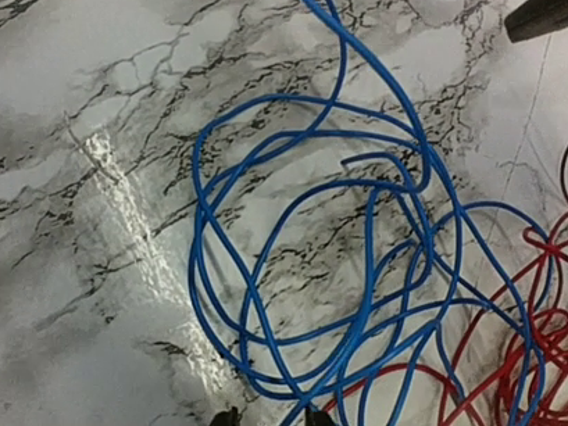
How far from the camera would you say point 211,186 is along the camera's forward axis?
0.143 m

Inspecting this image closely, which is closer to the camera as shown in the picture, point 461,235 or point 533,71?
point 461,235

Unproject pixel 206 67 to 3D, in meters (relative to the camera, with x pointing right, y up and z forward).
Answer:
(-0.026, 0.050, 0.153)

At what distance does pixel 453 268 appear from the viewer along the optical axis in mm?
158

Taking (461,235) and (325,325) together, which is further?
(461,235)

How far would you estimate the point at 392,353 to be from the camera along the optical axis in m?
0.140

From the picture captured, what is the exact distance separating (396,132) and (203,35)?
7.8 cm

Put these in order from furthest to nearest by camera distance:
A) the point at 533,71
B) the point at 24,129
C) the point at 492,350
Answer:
1. the point at 533,71
2. the point at 492,350
3. the point at 24,129

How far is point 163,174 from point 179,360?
56 mm

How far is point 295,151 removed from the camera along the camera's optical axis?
6.04 inches

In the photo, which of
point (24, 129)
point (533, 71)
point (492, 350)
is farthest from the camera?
point (533, 71)

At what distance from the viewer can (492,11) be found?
202mm

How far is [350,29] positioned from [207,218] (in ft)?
0.310

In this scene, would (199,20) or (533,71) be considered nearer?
(199,20)

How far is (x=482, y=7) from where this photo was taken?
0.200 m

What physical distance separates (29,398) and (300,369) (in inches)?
3.17

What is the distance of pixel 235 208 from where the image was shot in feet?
0.471

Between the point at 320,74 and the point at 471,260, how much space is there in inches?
3.43

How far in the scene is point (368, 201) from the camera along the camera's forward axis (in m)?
0.156

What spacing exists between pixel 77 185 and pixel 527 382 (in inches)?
6.77

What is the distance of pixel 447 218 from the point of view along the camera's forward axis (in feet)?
0.529

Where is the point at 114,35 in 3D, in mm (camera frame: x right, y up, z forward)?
(-59, 61, 147)

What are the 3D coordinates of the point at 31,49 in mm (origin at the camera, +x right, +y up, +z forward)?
(-87, 56, 138)
